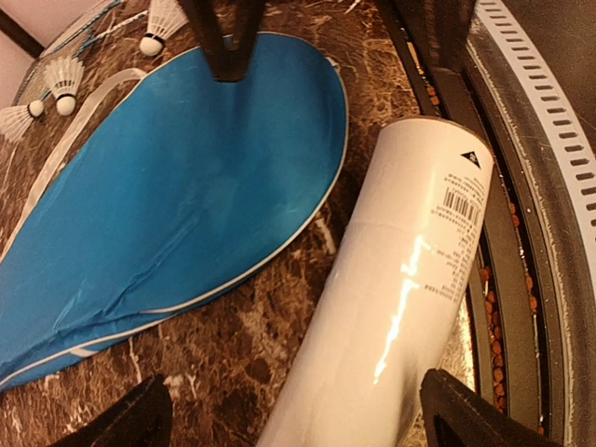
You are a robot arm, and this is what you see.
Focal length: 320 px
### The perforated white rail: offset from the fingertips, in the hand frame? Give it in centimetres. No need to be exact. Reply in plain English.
It needs 19 cm right, 13 cm up and 16 cm forward.

